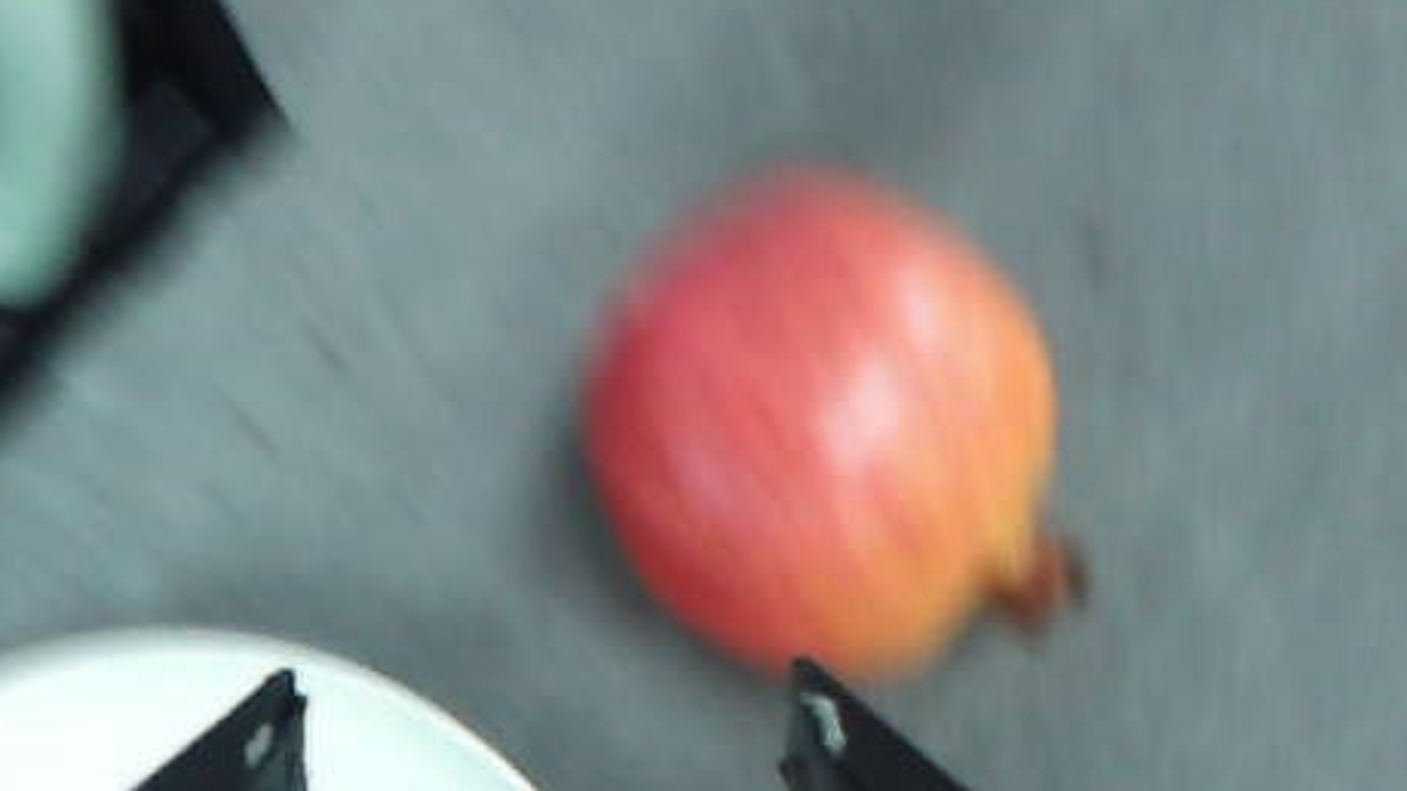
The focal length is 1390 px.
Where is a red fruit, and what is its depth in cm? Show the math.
Position in the image: (823, 393)
Opposite edges: (614, 514), (1039, 340)
Apparent size = √((1039 - 614)² + (514 - 340)²) = 459 px
Physical size ≈ 7.4 cm
Distance from the camera = focal length × physical size / apparent size = 1390 × 7.4 / 459 = 22.4 cm
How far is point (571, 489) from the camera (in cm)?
28.6
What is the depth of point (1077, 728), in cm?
24.8
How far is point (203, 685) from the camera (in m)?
0.26
